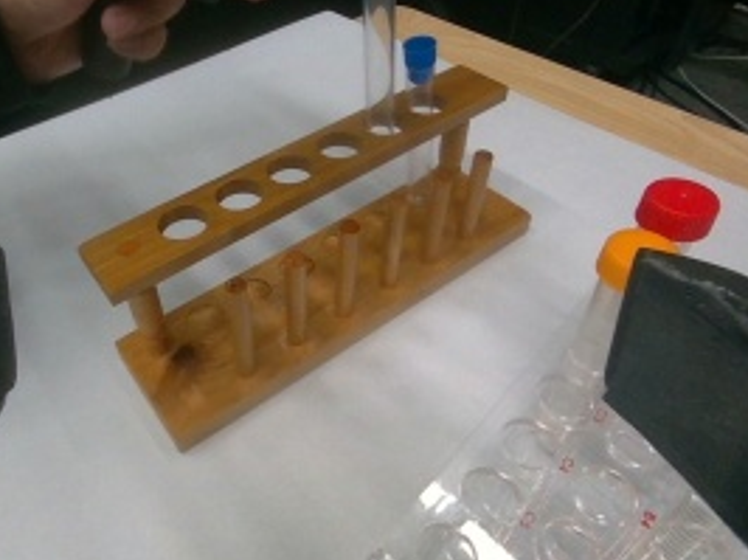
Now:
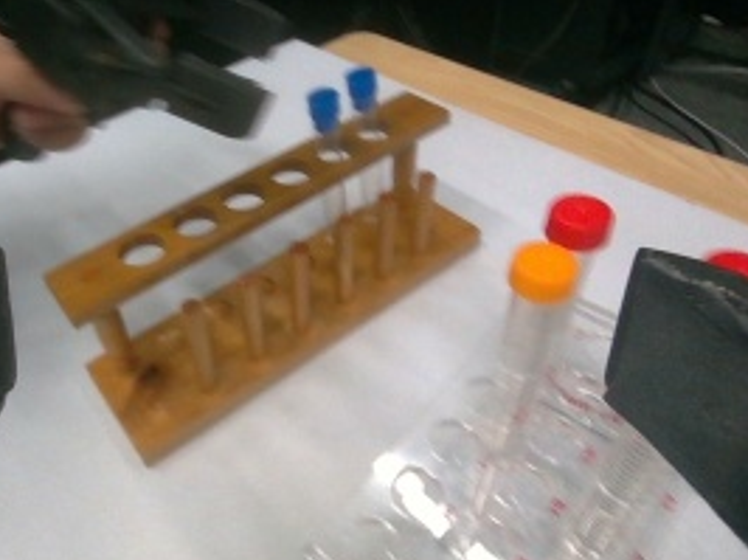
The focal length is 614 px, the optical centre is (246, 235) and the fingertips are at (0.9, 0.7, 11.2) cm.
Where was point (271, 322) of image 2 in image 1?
[313, 304]
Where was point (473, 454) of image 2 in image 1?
[544, 455]
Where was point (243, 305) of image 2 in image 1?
[287, 285]
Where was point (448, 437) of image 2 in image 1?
[515, 436]
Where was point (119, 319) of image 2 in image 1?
[155, 295]
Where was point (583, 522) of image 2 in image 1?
[665, 533]
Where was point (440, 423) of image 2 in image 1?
[506, 421]
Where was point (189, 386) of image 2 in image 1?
[226, 369]
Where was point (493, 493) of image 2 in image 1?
[570, 500]
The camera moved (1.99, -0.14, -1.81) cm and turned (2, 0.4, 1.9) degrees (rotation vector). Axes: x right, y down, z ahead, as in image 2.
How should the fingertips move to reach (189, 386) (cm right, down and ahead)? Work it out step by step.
Match in image 1: (226, 369)
Lens distortion: small
Without the rotation = (226, 369) rotated by (-2, -0.4, -1.9) degrees = (226, 392)
Disparity in x = 226 - 189 = 37 px
Pixels from centre = 226 - 246 = -20 px
Depth = (focal length * move right - pixels from centre * move ahead) / disparity = (614 * 1.99 - (-20) * (-1.81)) / 37 = (1221.86 - 36.2) / 37 = 1185.66 / 37 = 32.0 cm
Right of the camera = (x - centre x) * depth / focal length = (189 - 246) * 32.0 / 614 = -3.0 cm
Down from the camera = (y - centre y) * depth / focal length = (386 - 235) * 32.0 / 614 = 7.9 cm
From the fingertips = (right, down, depth) - fingertips = (-3.0, 7.9, 32.0) - (0.9, 0.7, 11.2) = (-3.9, 7.2, 20.8) cm
Would the fingertips close on that exact spot? no
